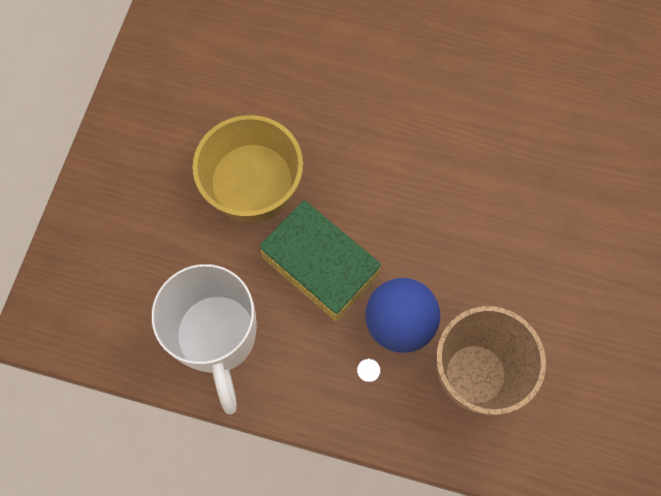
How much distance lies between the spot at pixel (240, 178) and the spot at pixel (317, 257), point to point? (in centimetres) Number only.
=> 12.4
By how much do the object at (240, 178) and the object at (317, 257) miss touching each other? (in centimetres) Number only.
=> 1.0
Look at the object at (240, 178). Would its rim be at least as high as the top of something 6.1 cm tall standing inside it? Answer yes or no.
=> no
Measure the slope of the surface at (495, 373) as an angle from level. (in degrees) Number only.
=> 0
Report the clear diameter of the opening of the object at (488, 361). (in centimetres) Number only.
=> 8.0
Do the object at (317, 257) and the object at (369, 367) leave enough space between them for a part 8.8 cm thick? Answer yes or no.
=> no
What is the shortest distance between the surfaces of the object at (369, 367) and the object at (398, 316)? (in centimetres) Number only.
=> 2.0
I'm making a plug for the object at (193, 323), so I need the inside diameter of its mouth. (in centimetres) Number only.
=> 8.1
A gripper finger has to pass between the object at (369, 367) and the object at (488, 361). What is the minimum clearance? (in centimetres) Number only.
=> 5.6
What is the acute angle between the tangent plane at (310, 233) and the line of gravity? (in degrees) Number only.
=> 90
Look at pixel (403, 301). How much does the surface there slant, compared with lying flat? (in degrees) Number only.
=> 9
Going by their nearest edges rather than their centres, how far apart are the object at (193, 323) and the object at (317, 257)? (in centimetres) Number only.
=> 4.2
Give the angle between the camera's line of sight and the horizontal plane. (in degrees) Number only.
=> 71
